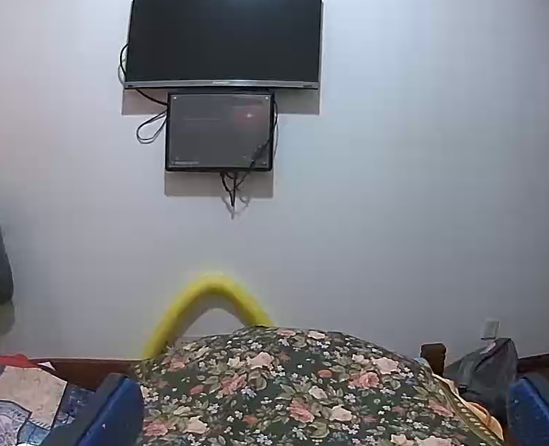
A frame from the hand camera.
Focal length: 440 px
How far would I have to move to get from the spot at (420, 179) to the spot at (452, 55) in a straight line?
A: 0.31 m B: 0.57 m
B
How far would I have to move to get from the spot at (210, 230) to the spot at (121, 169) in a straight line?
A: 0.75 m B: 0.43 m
B
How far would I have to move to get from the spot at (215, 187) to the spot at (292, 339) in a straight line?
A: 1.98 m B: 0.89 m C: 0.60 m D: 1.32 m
B
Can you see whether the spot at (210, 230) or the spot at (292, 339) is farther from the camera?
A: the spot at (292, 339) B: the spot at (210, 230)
B
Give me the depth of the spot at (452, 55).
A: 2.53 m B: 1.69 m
B
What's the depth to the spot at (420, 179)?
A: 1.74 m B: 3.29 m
A
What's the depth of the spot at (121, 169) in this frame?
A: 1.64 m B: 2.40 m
A
